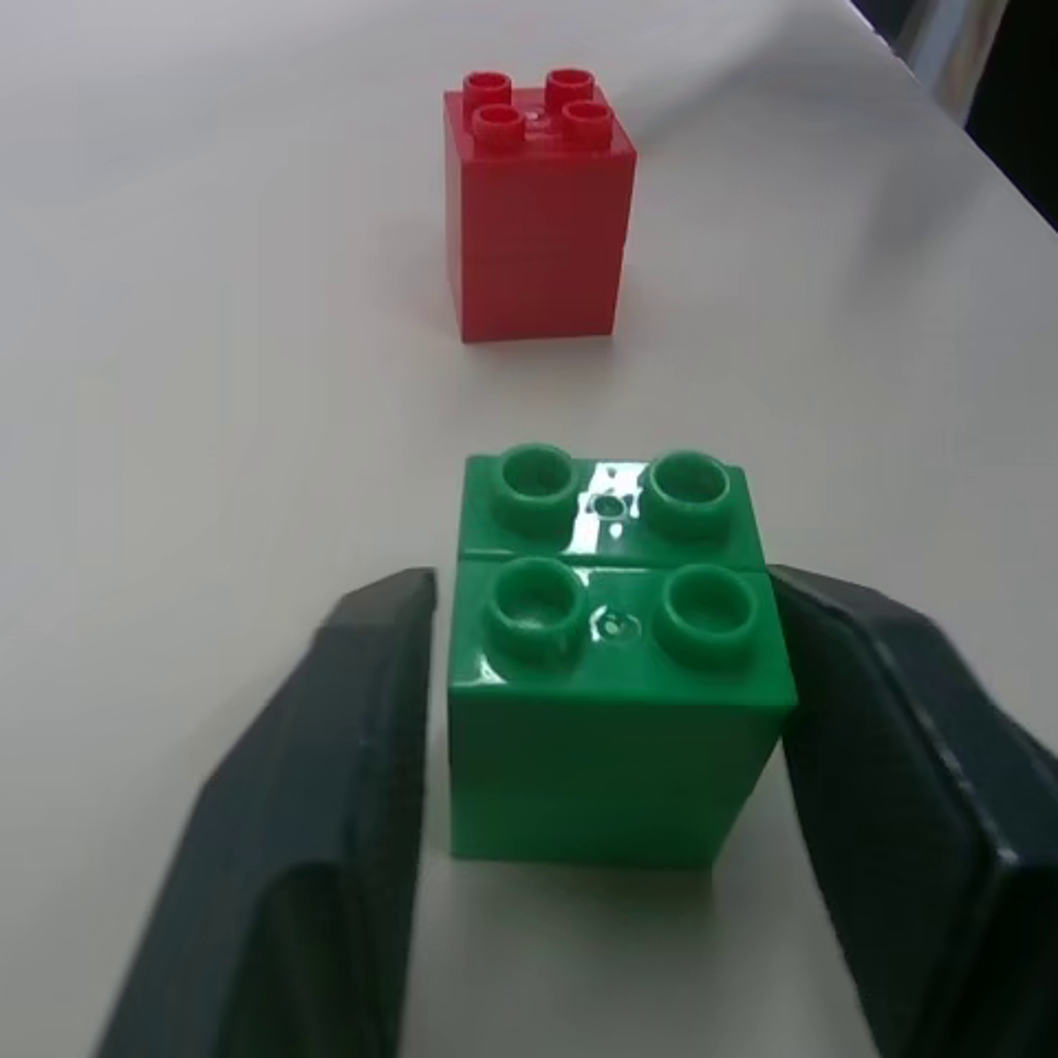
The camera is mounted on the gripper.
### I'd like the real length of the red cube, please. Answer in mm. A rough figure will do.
48 mm

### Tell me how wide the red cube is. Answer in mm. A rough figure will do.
33 mm

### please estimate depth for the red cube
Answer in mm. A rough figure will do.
152 mm

